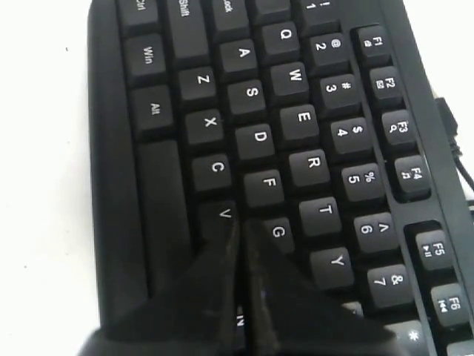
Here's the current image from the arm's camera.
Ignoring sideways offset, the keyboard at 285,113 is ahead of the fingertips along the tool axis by 4.3 centimeters.
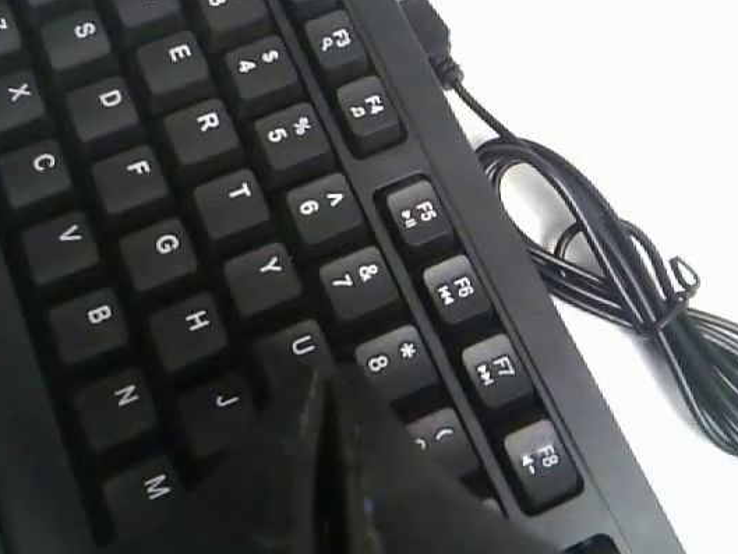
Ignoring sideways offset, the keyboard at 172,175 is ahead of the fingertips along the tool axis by 5.3 centimeters.
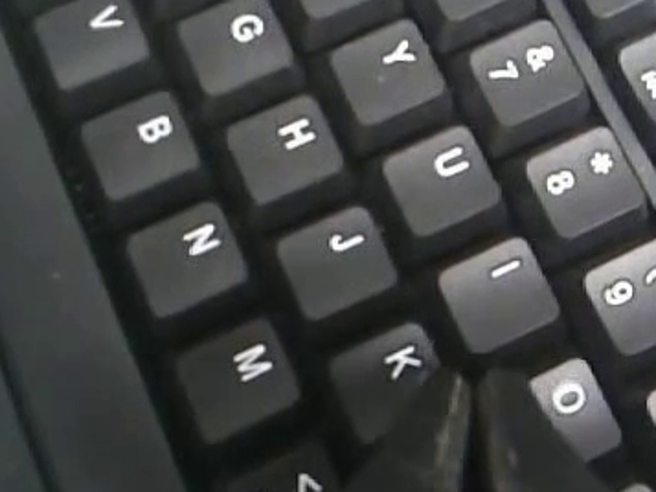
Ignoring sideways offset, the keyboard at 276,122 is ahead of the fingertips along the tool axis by 3.1 centimeters.
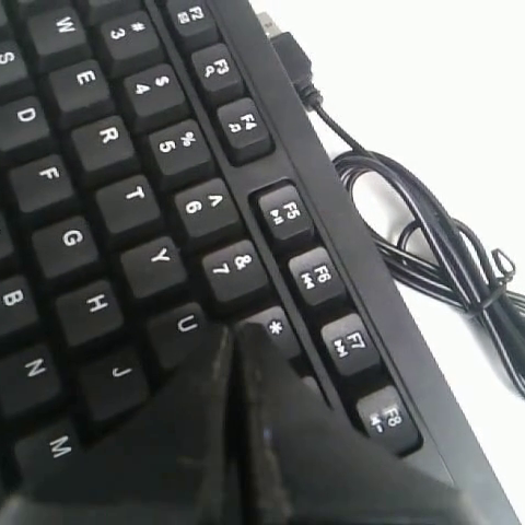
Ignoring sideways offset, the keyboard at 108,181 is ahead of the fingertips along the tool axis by 4.2 centimeters.
